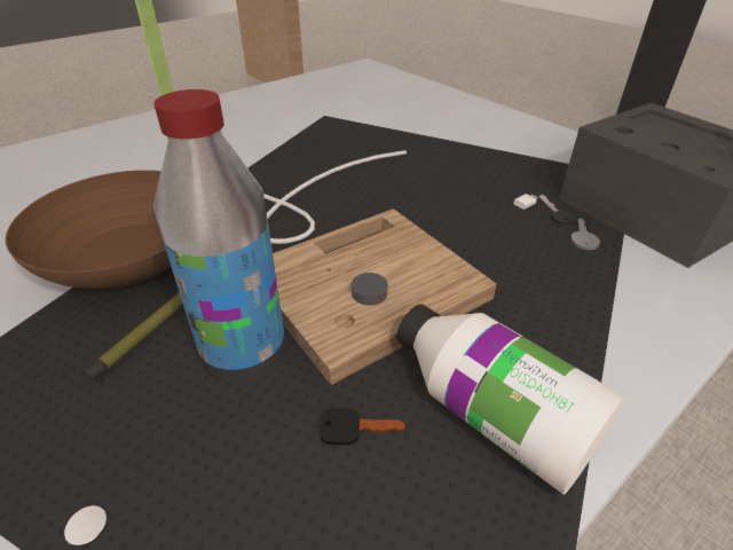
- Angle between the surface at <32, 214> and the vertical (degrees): 16
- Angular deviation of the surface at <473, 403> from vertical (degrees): 15
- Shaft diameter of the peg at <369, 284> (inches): 1
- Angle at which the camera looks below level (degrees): 39
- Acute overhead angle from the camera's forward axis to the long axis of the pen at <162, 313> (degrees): 27
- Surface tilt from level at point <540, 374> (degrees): 8
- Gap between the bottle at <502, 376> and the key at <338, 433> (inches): 1
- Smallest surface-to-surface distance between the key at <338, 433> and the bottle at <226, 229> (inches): 2
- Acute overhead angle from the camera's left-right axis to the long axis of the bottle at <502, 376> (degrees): 45
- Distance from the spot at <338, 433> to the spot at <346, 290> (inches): 5
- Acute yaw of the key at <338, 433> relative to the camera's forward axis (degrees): 89
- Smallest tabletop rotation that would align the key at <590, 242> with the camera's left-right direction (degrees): 85
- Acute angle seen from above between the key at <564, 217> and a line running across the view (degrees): 77
